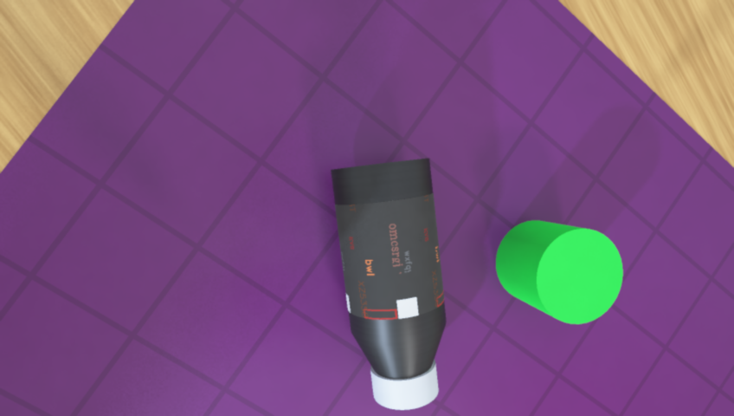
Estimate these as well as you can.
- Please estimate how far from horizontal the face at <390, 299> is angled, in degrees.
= 17
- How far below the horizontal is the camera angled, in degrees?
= 79
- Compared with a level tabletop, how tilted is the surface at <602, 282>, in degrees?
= 0
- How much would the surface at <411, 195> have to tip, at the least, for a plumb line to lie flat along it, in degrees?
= 71
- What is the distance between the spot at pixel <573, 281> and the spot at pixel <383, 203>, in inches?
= 3.8
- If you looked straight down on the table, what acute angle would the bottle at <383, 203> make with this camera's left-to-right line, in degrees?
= 83
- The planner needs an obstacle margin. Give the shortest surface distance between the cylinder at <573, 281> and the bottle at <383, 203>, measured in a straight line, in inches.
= 1.5
